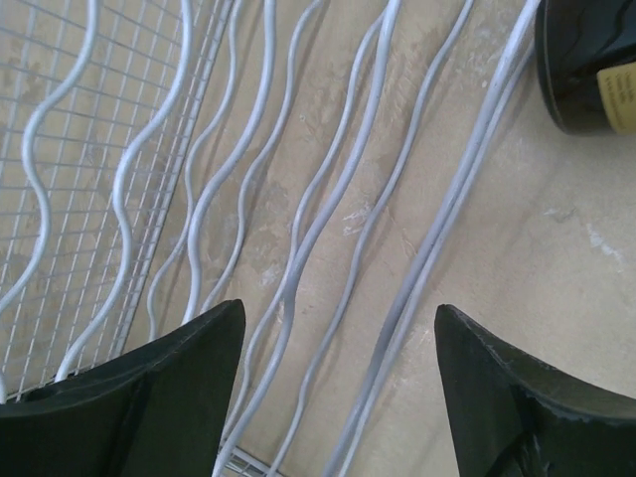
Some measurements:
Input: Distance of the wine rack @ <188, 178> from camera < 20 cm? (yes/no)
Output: no
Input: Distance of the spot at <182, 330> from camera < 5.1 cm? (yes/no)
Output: no
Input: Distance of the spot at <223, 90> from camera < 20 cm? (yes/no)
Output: no
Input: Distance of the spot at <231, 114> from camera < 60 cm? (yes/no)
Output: yes
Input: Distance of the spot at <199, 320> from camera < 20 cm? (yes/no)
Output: yes
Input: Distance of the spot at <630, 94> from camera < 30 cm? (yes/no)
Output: yes
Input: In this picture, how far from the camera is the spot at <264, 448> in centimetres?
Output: 30.2
